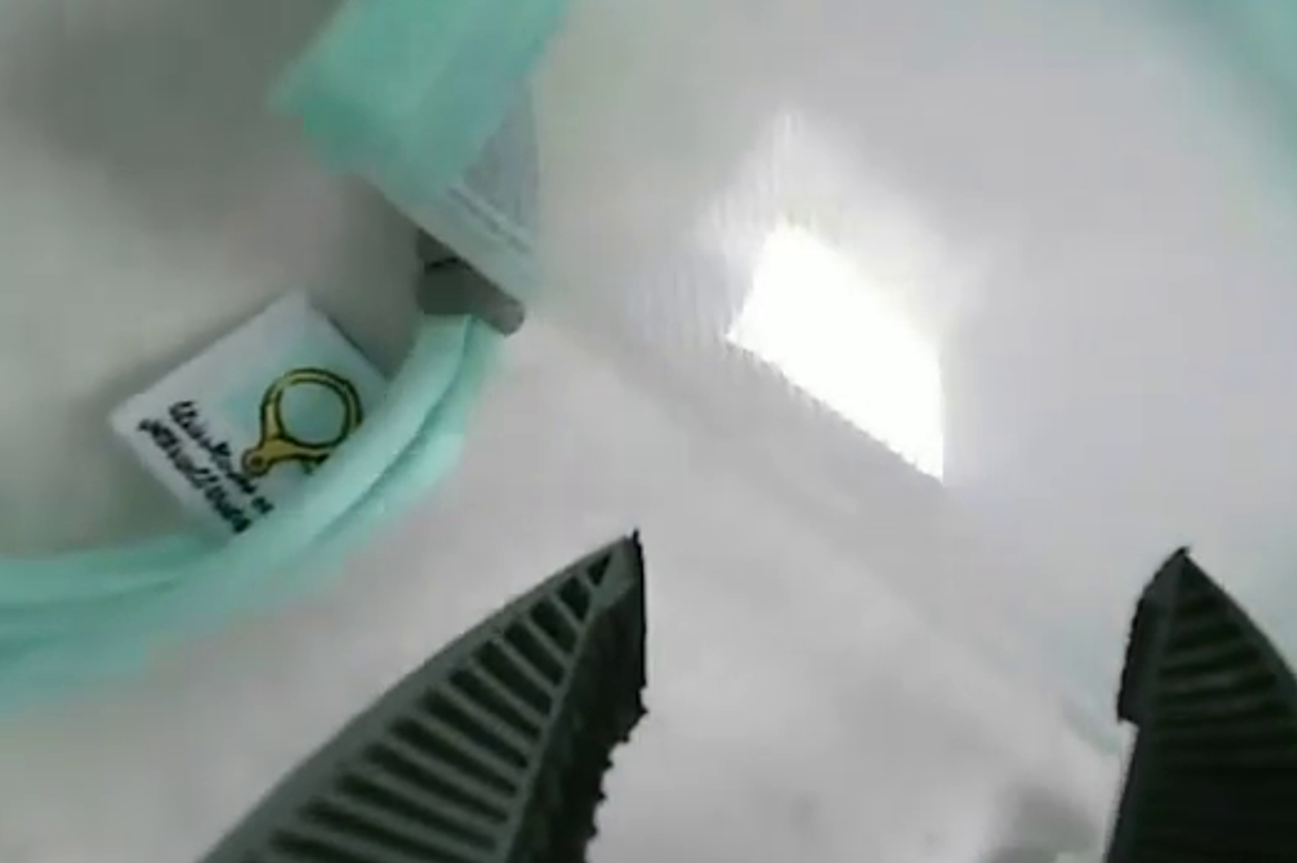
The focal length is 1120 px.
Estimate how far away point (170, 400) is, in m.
0.143
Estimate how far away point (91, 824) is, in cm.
14.4
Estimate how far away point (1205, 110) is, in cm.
20.0
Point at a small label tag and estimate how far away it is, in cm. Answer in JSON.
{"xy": [250, 415], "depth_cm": 14.6}
